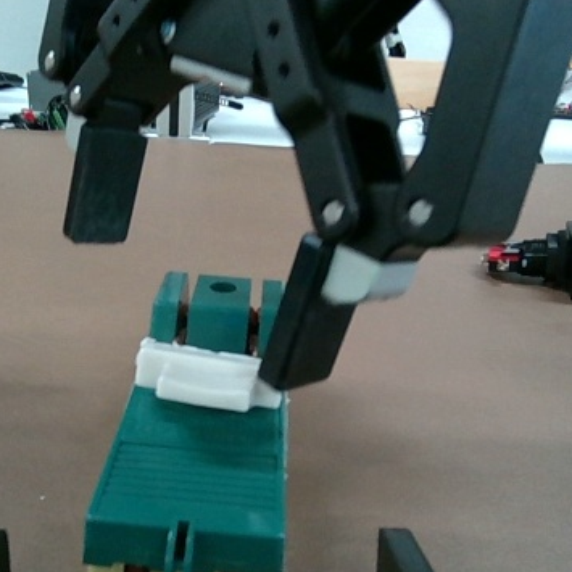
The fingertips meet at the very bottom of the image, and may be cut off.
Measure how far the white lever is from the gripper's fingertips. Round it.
Distance is 2 inches.
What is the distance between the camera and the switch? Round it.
Roughly 5 inches.
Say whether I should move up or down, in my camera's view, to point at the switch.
Up, toward the switch.
